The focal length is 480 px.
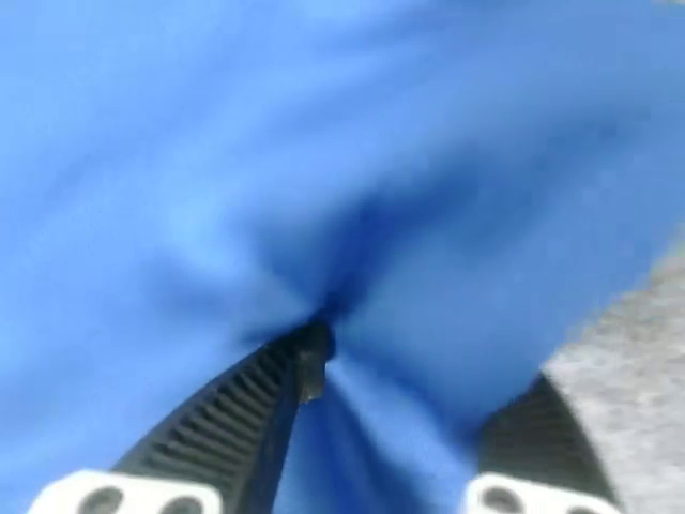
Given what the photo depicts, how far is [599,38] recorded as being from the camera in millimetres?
92

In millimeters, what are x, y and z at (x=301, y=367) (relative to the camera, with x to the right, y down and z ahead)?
(-12, 27, 116)

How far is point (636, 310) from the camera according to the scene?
109mm

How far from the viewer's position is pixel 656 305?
4.24 inches

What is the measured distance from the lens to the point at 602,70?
0.093 metres

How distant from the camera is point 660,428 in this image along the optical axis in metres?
0.116

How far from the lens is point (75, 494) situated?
0.070 meters

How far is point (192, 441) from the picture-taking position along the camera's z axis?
0.084 metres

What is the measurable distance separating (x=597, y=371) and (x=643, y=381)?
1.1cm

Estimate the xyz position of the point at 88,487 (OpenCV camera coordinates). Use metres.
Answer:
(-0.039, 0.034, 0.071)

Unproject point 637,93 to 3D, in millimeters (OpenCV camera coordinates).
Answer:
(55, -32, 94)

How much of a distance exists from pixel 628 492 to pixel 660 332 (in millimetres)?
44

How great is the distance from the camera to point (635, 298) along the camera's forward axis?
0.106 meters

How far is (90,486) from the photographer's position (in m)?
0.071
